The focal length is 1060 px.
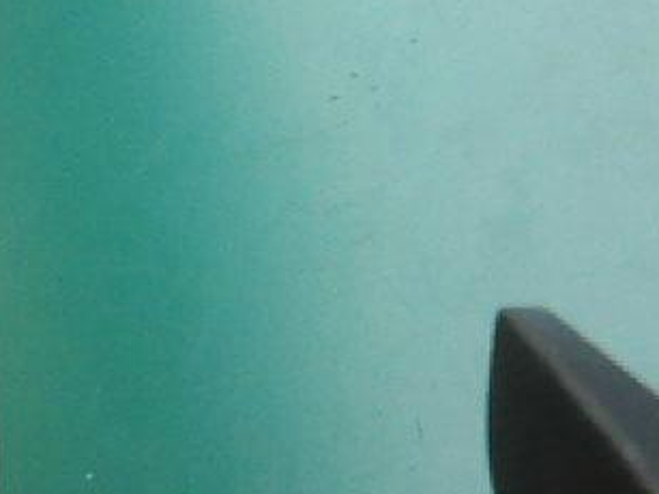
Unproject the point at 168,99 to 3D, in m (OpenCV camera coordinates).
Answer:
(-0.066, -0.060, 0.428)

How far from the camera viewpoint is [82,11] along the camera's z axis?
0.452 meters

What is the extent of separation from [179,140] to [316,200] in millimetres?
63

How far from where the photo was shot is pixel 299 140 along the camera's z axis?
41.5 centimetres

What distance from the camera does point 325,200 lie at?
0.402 m

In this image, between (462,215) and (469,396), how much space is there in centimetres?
6.7

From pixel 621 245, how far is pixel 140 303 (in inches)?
6.75

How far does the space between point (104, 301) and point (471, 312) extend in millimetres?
132

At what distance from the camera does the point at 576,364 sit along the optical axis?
0.344ft

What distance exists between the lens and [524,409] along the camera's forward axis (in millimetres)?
110

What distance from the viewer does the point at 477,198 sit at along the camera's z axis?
0.398 m

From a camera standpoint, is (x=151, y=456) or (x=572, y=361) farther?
(x=151, y=456)

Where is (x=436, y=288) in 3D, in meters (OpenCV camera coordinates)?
(0.037, 0.014, 0.384)

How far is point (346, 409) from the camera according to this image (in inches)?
14.48

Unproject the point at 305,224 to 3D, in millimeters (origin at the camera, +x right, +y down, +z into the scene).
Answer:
(-9, -8, 399)

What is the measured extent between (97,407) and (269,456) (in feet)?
0.206

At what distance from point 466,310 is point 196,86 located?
14.2 centimetres

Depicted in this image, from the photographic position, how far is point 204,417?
370 mm

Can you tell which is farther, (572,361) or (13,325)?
(13,325)

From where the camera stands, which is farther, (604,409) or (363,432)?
(363,432)

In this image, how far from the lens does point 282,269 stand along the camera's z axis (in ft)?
1.284
